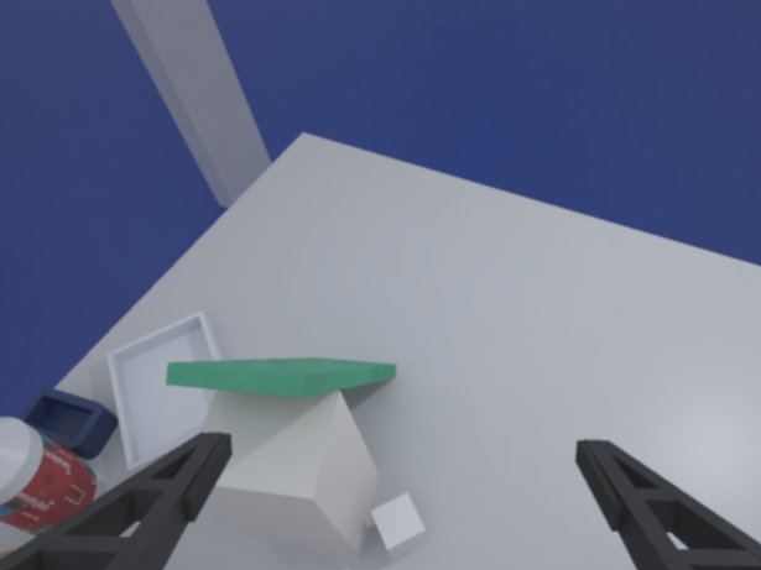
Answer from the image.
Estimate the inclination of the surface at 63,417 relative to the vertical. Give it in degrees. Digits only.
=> 90
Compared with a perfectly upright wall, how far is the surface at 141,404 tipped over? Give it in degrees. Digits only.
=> 90
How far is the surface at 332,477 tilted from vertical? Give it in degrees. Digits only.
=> 0
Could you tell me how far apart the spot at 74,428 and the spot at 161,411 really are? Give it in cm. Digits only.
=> 8.2
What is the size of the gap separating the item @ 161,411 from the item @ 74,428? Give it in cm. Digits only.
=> 0.9
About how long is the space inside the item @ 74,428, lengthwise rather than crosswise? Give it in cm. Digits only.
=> 6.3
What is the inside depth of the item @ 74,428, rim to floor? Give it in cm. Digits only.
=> 2.1
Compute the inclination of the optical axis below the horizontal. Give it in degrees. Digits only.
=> 51
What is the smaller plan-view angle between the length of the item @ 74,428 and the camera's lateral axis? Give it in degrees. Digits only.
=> 20
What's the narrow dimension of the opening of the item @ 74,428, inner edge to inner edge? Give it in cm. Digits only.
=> 2.9
